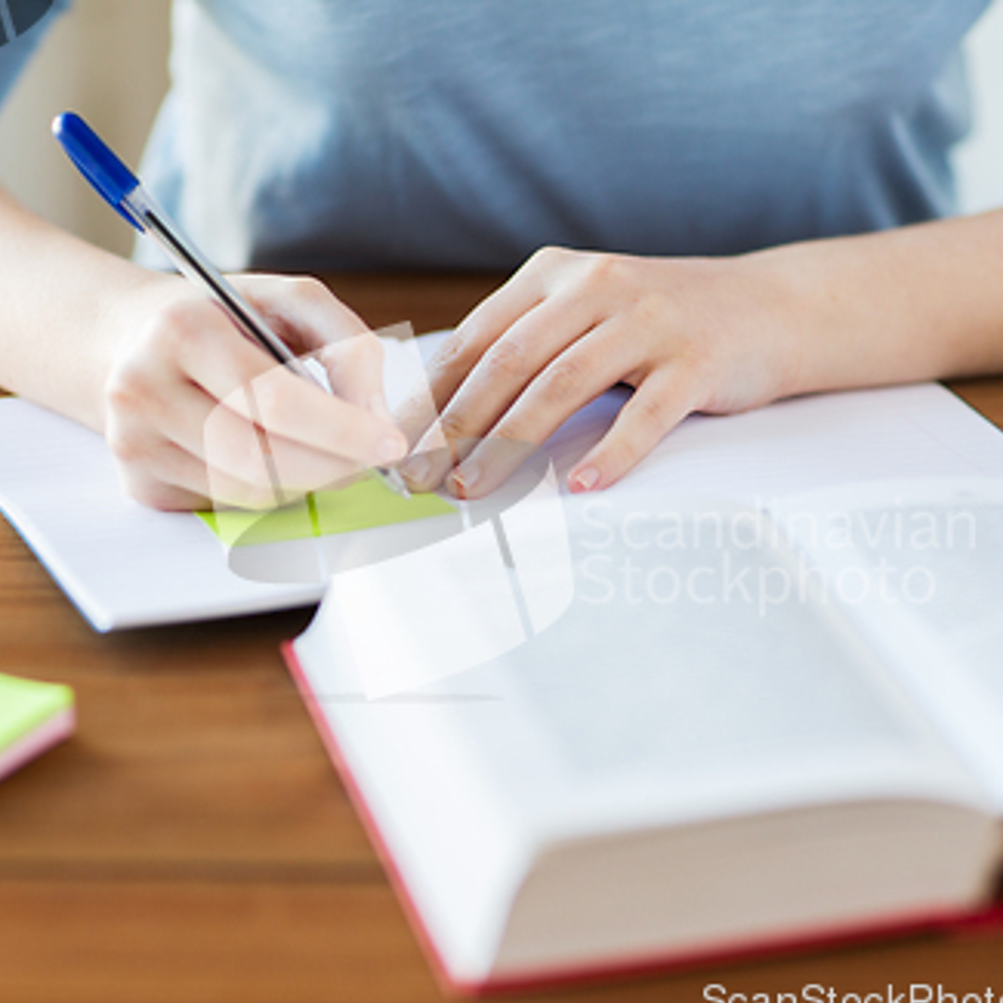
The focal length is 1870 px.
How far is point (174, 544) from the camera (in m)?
0.481
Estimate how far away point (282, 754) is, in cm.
41.8
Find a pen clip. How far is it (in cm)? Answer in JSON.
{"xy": [97, 165], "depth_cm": 45.8}
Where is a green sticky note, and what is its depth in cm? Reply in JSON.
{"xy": [325, 513], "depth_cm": 49.5}
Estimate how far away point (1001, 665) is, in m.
0.405
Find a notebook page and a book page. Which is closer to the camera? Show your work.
Notebook page: at (103, 523), depth ≈ 49.2 cm
Book page: at (640, 671), depth ≈ 39.9 cm
Comparison: 39.9 < 49.2
Closer to the camera: book page
